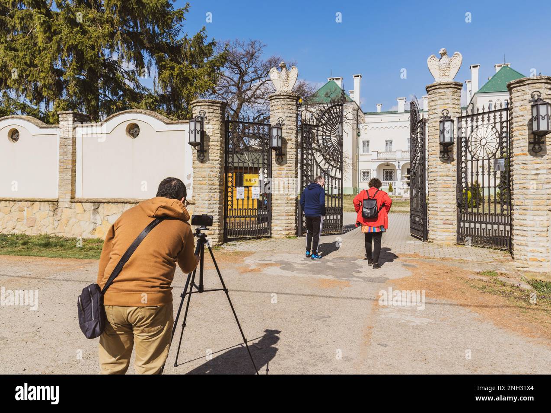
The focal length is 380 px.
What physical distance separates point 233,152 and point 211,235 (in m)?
2.69

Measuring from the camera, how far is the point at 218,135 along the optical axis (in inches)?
449

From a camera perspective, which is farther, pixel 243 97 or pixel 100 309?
pixel 243 97

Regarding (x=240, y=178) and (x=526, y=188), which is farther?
(x=240, y=178)

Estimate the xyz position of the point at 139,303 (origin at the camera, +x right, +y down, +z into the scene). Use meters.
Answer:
(-0.91, 0.65, 2.56)

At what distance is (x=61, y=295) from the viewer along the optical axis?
6349mm

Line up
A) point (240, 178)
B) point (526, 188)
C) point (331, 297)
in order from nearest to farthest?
1. point (331, 297)
2. point (526, 188)
3. point (240, 178)

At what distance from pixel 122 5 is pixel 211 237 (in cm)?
1522

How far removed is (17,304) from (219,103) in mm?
7578

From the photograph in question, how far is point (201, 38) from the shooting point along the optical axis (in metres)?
22.5

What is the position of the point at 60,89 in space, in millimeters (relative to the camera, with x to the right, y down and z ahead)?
(-10682, -5804, 18953)

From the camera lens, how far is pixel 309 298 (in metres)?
6.23

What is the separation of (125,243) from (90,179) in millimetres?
11454

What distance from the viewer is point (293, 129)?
12.8 m

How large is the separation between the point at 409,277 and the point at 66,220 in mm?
11049

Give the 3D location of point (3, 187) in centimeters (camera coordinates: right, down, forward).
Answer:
(-992, -69, 1393)

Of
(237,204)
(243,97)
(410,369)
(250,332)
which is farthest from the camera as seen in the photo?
(243,97)

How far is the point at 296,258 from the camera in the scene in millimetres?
9549

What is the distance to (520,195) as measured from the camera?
9087 millimetres

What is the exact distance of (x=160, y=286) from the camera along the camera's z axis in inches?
105

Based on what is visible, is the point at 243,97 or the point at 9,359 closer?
the point at 9,359

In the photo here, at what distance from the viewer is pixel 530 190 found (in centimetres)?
892

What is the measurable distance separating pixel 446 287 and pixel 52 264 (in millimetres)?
8520
